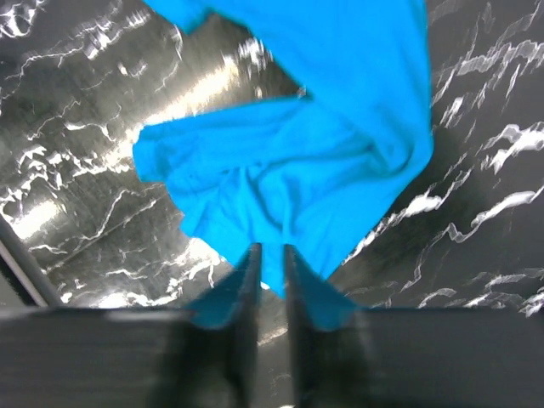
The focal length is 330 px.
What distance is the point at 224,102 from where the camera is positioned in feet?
0.960

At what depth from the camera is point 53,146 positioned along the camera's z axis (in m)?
0.320

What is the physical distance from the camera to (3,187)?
1.097 feet

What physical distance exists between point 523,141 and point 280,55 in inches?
8.27

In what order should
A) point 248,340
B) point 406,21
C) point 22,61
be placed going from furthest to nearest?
point 22,61 > point 406,21 > point 248,340

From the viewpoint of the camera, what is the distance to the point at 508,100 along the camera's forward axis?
0.264m

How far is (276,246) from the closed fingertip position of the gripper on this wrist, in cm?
14.6

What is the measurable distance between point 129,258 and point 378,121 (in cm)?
26.4

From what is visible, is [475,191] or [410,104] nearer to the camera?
[410,104]

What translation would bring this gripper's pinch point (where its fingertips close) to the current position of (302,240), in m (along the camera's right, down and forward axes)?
(0.025, 0.009, 0.139)

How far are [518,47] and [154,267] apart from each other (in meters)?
0.367

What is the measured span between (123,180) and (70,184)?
0.057 meters

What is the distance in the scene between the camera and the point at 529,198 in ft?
0.902

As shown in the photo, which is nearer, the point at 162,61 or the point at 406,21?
the point at 406,21

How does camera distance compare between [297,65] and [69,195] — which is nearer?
[297,65]

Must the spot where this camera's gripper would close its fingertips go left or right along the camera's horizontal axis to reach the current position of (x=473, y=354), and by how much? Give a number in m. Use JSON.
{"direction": "right", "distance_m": 0.020}

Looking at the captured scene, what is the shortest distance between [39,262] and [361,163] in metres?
0.338

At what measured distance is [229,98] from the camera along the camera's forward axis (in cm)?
29.1

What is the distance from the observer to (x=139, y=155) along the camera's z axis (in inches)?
11.10

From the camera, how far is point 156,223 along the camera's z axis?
1.051 ft

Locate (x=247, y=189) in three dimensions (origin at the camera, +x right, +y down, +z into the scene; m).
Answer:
(-0.023, -0.015, 0.277)

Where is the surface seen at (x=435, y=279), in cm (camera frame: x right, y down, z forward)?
(14.4, 6.4, 29.6)

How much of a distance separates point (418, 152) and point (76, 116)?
1.003ft

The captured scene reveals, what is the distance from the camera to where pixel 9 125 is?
12.67 inches

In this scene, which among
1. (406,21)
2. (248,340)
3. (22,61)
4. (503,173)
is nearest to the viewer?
(248,340)

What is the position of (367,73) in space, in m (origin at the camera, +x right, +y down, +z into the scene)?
(0.069, -0.100, 0.246)

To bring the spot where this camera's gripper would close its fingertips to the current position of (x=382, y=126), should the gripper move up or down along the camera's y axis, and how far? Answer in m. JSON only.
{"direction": "up", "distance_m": 0.080}
